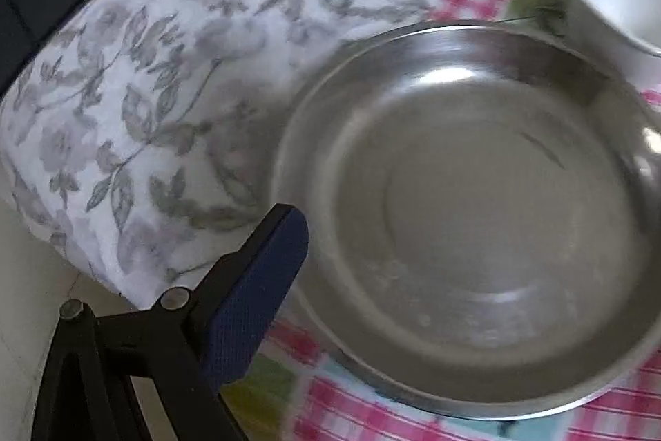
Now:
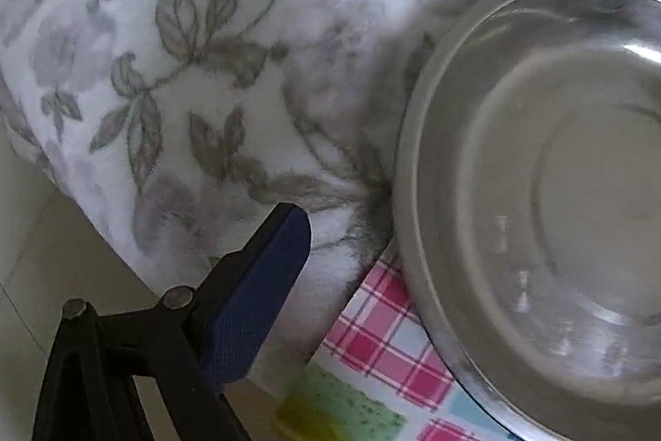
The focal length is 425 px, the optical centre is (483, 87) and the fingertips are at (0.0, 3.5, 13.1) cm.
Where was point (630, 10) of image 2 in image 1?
[460, 44]
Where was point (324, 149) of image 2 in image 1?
[235, 188]
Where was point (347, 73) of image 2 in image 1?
[249, 135]
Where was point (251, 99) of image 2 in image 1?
[188, 161]
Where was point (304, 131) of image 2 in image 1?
[222, 178]
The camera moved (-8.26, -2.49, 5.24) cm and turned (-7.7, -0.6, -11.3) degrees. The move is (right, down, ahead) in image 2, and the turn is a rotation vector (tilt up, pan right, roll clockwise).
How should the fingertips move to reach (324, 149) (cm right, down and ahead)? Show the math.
Same point in image 1: (235, 188)
Lens distortion: too large to triangulate
Depth ≈ 16.5 cm
Right of the camera ≈ -6.6 cm
Down from the camera ≈ 2.6 cm
From the fingertips = (right, down, depth) − fingertips = (-6.6, 2.6, 16.5) − (0.0, 3.5, 13.1) = (-6.6, -0.9, 3.4) cm
Would closing now pinch that exact spot? no
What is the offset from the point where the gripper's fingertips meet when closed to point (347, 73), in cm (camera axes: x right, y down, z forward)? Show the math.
Same point in image 1: (249, 135)
Lens distortion: too large to triangulate
Depth ≈ 18.5 cm
Right of the camera ≈ -6.2 cm
Down from the camera ≈ -0.6 cm
From the fingertips = (right, down, depth) − fingertips = (-6.2, -0.6, 18.5) − (0.0, 3.5, 13.1) = (-6.2, -4.1, 5.4) cm
Would closing now pinch that exact spot? no
